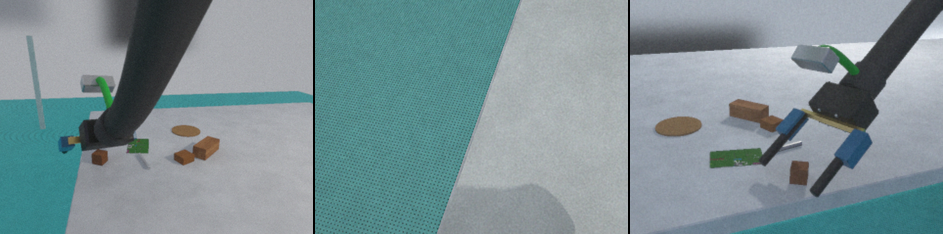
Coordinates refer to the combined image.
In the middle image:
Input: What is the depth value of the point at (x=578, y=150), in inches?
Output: 8 in
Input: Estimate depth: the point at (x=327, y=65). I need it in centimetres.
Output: 162 cm
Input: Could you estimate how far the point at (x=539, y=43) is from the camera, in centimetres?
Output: 24 cm
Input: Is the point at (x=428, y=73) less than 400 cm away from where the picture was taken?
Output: Yep
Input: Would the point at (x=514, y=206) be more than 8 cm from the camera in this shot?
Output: Yep
